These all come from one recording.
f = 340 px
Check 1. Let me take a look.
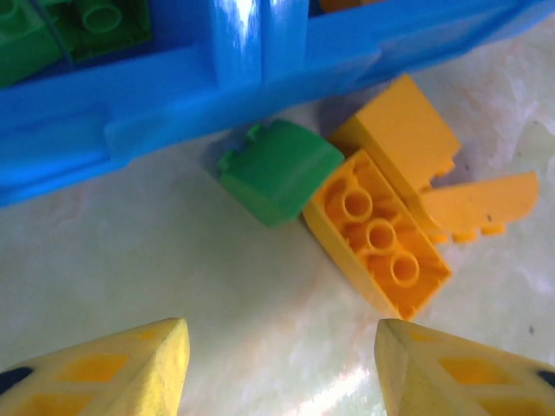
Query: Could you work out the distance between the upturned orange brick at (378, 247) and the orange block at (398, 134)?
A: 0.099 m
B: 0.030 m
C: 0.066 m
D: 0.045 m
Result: D
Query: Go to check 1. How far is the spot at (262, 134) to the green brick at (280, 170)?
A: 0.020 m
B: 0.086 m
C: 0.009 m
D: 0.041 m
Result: A
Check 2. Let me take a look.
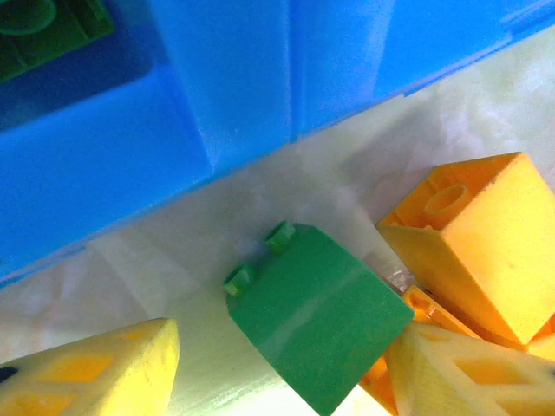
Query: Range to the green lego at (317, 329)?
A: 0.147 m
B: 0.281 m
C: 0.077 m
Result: C
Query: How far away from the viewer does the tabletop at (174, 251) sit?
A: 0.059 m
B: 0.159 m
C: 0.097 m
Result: C
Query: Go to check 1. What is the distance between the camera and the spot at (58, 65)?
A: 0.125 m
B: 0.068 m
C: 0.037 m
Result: A
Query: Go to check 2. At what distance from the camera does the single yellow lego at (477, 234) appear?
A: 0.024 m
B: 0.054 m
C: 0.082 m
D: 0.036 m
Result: C
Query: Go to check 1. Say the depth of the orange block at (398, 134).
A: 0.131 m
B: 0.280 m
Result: A
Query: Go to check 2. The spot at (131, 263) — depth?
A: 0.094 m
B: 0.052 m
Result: A
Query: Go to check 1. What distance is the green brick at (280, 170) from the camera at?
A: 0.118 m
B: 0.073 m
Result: A
